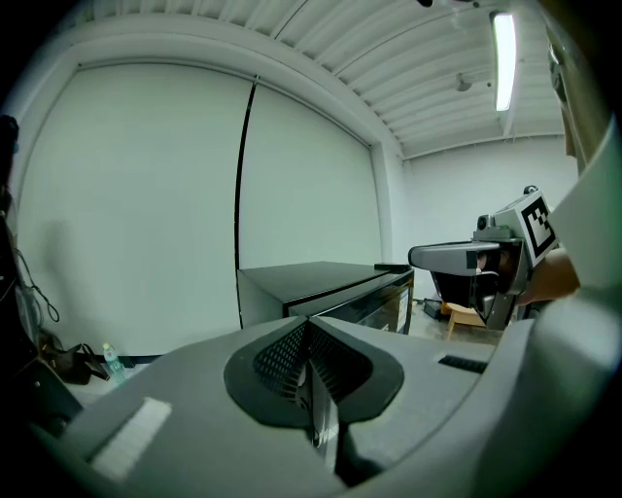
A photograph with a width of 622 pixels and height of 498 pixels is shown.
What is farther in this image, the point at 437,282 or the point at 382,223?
the point at 382,223

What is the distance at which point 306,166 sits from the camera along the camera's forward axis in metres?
1.194

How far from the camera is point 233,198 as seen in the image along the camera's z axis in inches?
32.58

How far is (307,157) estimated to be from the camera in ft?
3.947

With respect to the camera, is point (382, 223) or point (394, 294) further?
point (382, 223)

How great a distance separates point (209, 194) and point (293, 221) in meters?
0.604

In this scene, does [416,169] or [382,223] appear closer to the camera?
[382,223]

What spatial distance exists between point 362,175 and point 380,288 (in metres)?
1.858

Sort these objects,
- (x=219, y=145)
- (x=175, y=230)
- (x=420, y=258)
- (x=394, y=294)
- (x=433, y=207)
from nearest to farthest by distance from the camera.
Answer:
(x=420, y=258) < (x=394, y=294) < (x=175, y=230) < (x=219, y=145) < (x=433, y=207)

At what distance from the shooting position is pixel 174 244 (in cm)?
62.3

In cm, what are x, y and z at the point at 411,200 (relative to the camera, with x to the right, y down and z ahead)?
(188.8, -83.6, 233.9)

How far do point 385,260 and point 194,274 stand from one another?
79.48 inches

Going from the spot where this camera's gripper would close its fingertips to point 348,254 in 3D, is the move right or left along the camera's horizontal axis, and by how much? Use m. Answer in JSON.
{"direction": "right", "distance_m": 0.397}

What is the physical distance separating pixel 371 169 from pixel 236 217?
1931 millimetres

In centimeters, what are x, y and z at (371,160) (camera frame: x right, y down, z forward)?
(92.3, -128.0, 190.6)

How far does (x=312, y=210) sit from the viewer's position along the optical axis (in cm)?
122.6

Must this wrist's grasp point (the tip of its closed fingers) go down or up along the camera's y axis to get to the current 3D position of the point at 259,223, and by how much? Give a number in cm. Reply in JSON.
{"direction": "up", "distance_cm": 20.7}

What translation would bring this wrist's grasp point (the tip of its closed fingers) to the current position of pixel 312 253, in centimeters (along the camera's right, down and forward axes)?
(1.5, 0.9, 111.0)

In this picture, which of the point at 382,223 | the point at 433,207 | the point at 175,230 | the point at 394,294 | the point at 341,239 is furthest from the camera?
the point at 433,207

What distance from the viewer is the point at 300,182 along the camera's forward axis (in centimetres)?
115.9

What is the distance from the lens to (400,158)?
2.270 meters

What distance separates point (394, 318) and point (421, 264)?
204 mm

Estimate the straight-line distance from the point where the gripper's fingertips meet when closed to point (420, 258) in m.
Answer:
0.129

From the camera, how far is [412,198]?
7.627ft

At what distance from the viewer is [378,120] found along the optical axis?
1.609 meters

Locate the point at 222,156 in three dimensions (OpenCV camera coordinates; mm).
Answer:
(-557, -573, 767)

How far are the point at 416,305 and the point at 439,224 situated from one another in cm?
147.1
